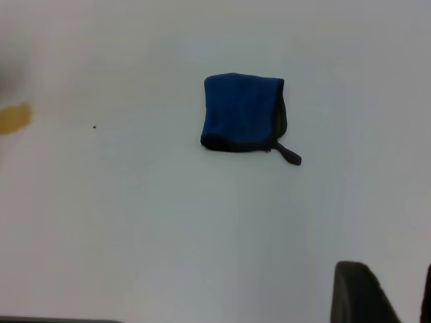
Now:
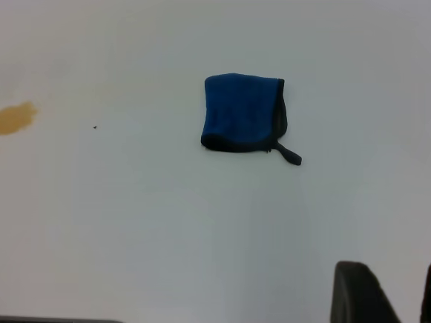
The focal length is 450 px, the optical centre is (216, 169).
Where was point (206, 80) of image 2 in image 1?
[206, 80]
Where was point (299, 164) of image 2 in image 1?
[299, 163]
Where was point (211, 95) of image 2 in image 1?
[210, 95]
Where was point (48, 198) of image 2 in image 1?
[47, 199]
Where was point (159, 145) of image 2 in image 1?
[158, 145]
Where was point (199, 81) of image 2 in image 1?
[198, 80]
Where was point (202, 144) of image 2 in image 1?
[202, 144]
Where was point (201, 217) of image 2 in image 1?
[200, 217]
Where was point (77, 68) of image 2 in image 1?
[76, 68]
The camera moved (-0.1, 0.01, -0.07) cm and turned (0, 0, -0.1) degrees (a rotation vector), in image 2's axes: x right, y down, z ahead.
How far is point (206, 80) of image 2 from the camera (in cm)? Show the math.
In image 1: (206, 80)
Lens distortion: small
Without the rotation = (206, 80) rotated by (0, 0, 0.1) degrees = (206, 80)
Shift in x = 206 - 206 = 0 px, too small to triangulate
Depth by eye ≈ 62.0 cm
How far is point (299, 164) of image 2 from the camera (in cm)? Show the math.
In image 1: (299, 163)
Lens distortion: small
Without the rotation = (299, 163) rotated by (0, 0, 0.1) degrees = (299, 163)
Shift in y = 163 - 164 = -1 px, too small to triangulate
Depth by eye ≈ 55.7 cm
